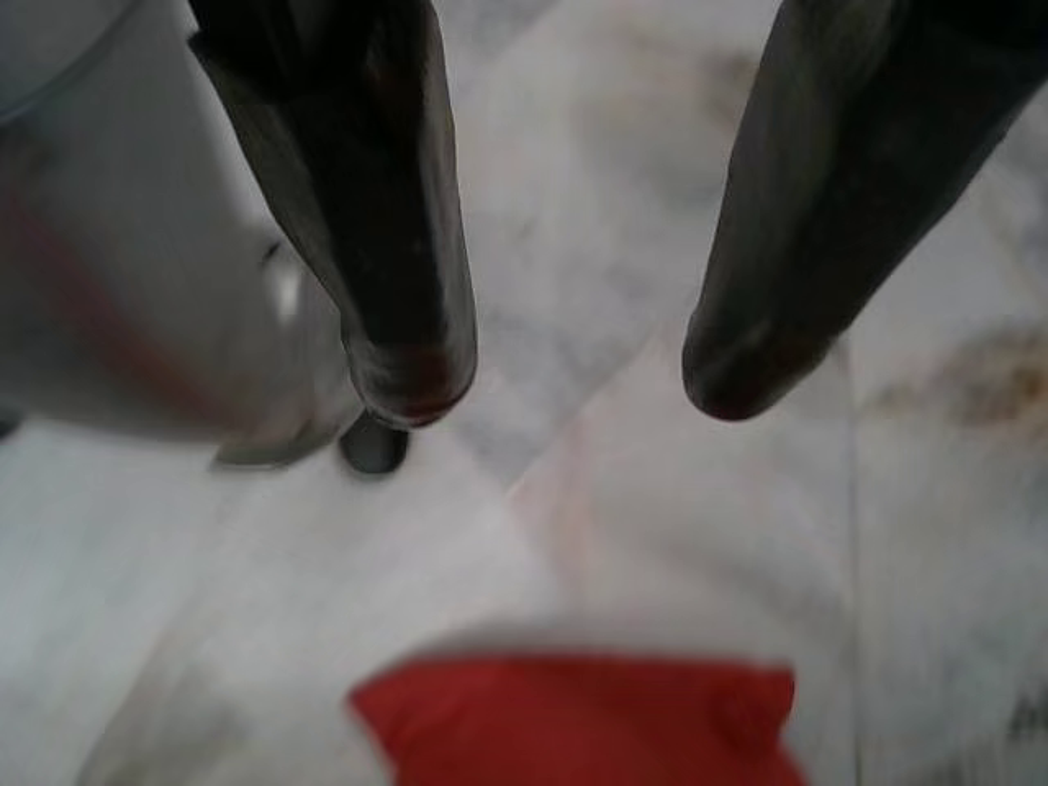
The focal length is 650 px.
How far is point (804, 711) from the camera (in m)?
0.635
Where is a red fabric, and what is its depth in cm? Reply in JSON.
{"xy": [478, 721], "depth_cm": 48.2}
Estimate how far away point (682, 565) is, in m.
0.629
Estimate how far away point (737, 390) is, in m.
0.091
